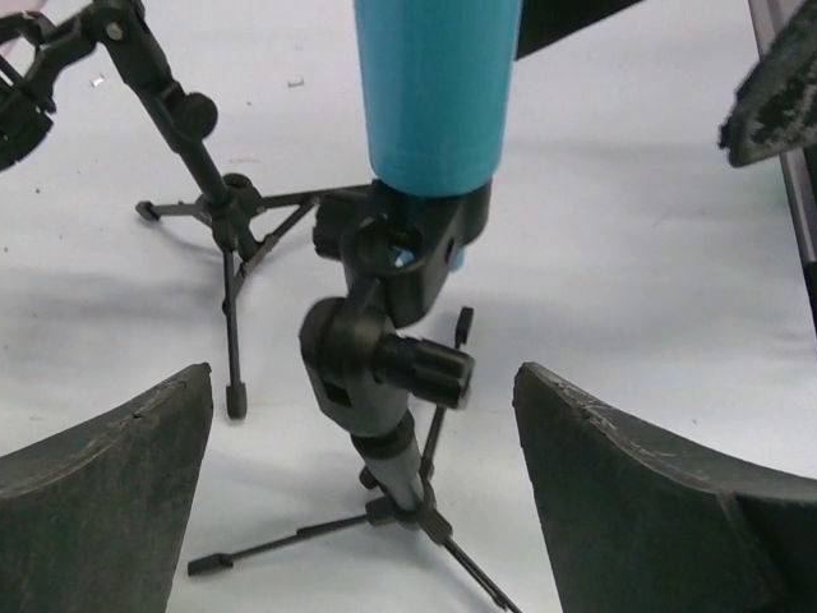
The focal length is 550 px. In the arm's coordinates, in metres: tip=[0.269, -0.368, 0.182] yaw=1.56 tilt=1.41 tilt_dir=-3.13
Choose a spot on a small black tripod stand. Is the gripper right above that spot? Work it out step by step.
Small black tripod stand: pixel (386, 370)
Where the gripper would land: (363, 377)
Gap right in the image ≈ 0.011 m
Gap up in the image ≈ -0.016 m
Image right, in the arm's axes = (cos(yaw), sin(yaw)) = (cos(1.56), sin(1.56)) = (0.011, 1.000)
Image up, in the arm's axes = (-sin(yaw), cos(yaw)) = (-1.000, 0.011)
Move = gap right × image right + gap up × image up = 0.011 × (0.011, 1.000) + (-0.016) × (-1.000, 0.011) = (0.016, 0.011) m
New position = tip + move = (0.269, -0.368) + (0.016, 0.011) = (0.285, -0.357) m
Distance to move = √(0.016² + 0.011²) = 0.019 m
Lined up (within 0.02 m)? 0.019 < 0.02, so yes
